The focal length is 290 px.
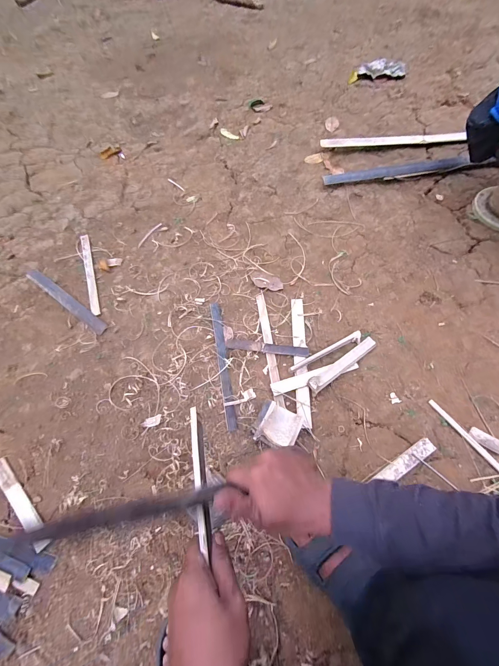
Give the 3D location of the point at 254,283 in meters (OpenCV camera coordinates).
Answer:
(0.016, -0.146, 0.875)

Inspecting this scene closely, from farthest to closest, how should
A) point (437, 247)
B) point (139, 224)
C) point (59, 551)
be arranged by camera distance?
point (139, 224)
point (437, 247)
point (59, 551)

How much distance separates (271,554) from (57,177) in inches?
58.93

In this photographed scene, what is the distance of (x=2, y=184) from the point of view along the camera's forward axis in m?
1.219

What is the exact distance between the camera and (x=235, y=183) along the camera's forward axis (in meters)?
1.119

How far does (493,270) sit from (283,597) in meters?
0.958

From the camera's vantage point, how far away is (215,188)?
113.1cm

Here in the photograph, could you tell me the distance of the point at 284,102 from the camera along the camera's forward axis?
141.2 cm

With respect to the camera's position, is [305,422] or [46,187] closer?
[305,422]

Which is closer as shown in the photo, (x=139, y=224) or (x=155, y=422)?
(x=155, y=422)

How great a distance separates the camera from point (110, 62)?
70.59 inches

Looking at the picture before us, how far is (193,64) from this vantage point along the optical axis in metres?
1.659

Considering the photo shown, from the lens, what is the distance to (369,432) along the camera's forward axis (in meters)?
0.644

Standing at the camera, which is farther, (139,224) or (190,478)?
(139,224)

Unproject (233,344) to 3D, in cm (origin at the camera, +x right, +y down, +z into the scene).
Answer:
(-4.2, 3.0, 77.2)

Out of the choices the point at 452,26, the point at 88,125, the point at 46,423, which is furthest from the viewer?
the point at 452,26

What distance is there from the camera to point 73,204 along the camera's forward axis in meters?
1.113

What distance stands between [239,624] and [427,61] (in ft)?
7.344

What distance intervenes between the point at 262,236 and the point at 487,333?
2.244ft

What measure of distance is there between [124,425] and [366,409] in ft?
1.806

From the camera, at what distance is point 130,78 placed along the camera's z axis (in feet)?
5.449

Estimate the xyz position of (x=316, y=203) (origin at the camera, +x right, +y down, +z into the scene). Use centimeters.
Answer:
(23.2, -44.6, 101.0)

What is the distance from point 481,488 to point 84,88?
241.3 centimetres
